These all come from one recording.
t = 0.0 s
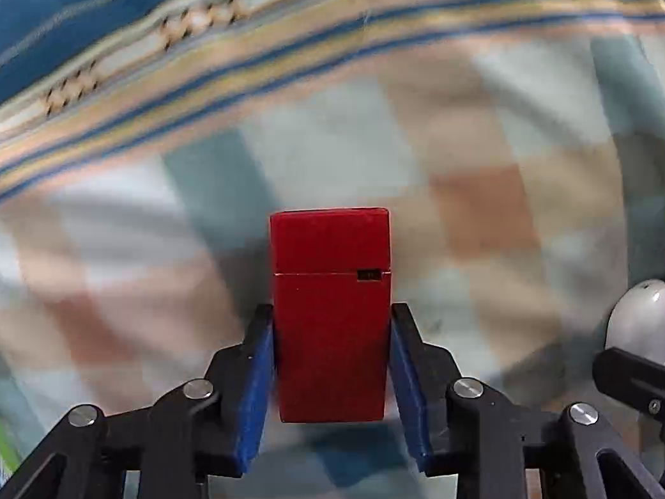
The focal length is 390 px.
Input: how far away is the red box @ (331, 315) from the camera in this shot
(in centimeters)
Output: Depth: 9.9 centimetres.
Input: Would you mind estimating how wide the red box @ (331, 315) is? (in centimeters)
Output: About 3.2 centimetres, judging by the image.
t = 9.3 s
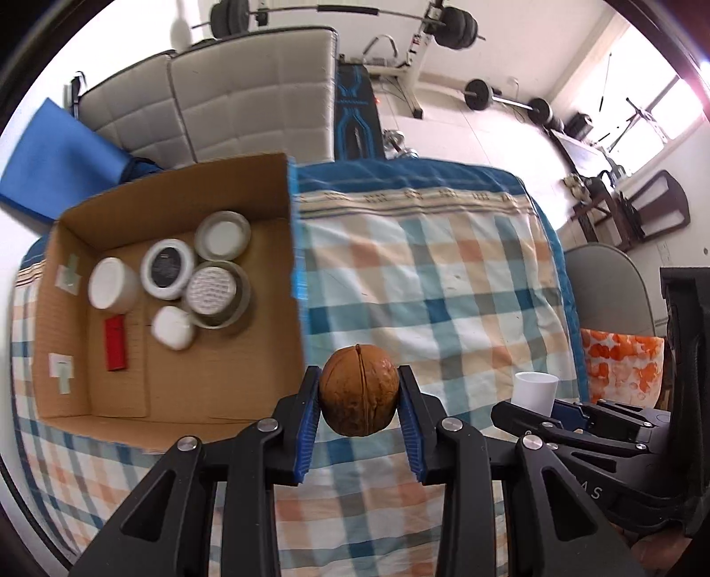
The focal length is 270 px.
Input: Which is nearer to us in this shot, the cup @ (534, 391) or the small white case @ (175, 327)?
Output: That would be the cup.
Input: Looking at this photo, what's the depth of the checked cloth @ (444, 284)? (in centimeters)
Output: Somewhere near 30.9 centimetres.
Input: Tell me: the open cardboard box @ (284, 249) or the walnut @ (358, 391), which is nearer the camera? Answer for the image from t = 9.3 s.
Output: the walnut
